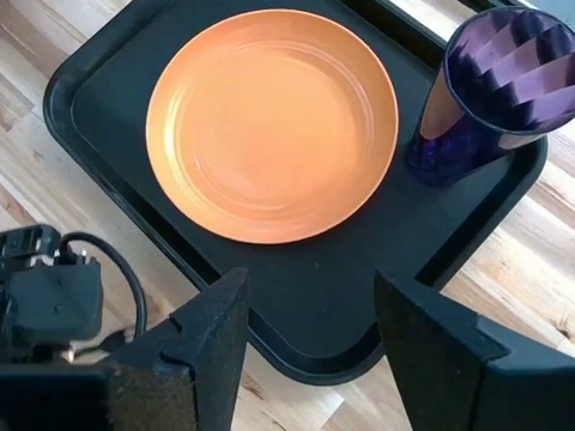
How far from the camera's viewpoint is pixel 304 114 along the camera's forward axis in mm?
414

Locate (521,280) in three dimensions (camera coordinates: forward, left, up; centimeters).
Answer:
(37.1, -22.2, -6.2)

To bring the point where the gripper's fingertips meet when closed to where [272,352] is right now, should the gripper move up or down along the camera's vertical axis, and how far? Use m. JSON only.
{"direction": "down", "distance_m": 0.105}

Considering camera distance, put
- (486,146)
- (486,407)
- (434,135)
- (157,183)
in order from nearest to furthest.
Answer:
(486,407) → (486,146) → (434,135) → (157,183)

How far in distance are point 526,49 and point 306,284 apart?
258 mm

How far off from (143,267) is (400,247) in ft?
0.852

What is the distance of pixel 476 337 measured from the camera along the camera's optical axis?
2.62 inches

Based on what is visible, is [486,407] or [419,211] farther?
[419,211]

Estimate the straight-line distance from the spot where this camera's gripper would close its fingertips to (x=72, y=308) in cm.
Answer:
23.3

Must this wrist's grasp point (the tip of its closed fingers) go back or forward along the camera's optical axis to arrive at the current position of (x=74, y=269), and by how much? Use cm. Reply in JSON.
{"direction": "forward", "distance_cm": 17.4}

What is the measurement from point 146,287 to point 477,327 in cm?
36.8

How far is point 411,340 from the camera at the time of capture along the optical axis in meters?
0.082

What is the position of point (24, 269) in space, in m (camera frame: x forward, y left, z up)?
(0.278, 0.193, -0.040)

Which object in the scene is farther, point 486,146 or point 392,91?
point 392,91

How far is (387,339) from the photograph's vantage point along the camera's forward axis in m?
0.095

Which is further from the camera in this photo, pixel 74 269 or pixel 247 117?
pixel 247 117

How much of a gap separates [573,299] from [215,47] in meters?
0.437

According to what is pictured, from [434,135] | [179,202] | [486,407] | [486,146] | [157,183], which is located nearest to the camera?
[486,407]

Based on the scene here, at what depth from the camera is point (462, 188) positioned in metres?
0.393

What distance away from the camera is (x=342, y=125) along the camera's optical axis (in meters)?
0.408

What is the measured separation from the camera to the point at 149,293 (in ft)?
1.271

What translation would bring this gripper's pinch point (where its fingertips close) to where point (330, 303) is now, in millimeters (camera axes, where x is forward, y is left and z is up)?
(264, -33, -65)

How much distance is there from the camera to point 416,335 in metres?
0.080

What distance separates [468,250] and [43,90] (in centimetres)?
49.7

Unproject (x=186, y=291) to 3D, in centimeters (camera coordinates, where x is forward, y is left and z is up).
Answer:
(38.6, 10.1, -7.6)

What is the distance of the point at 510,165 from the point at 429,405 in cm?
38.4

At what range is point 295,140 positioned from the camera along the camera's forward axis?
40.8 centimetres
